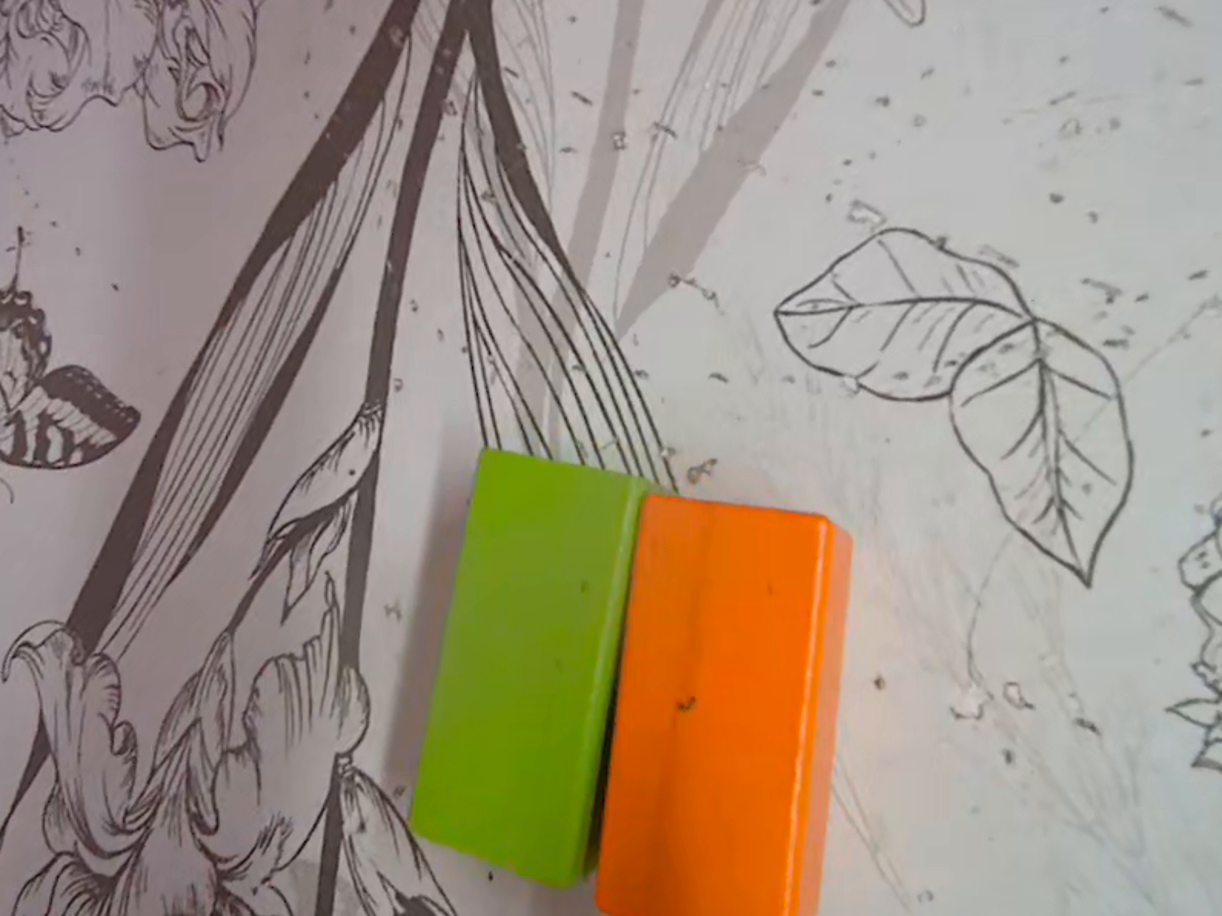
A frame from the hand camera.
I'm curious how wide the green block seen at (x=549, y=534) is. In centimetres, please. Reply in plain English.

To grasp the green block seen at (x=549, y=534), the gripper must open about 3.0cm.

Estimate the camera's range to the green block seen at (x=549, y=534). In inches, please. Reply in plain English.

The depth of the green block seen at (x=549, y=534) is 6.7in.

